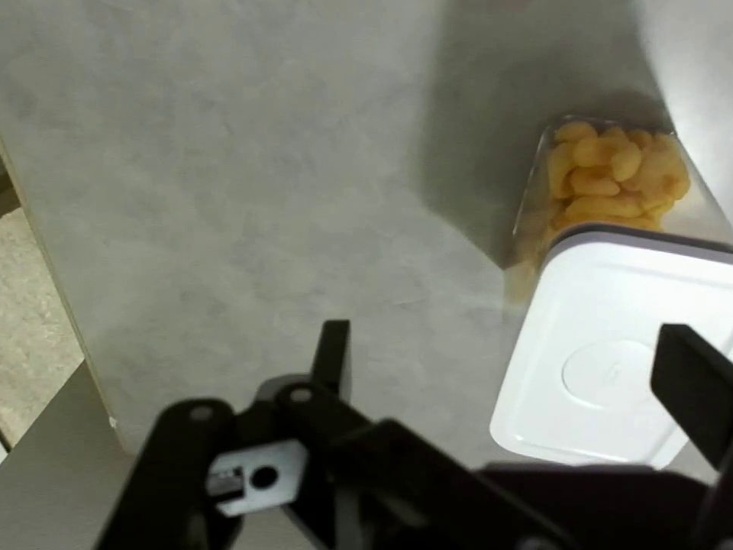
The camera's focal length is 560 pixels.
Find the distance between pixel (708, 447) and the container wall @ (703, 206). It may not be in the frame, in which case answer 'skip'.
Around 20.1cm.
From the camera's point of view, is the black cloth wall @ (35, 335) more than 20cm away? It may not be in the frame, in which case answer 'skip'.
skip
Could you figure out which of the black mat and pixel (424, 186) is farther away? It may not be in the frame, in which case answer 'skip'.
skip
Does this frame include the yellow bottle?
no
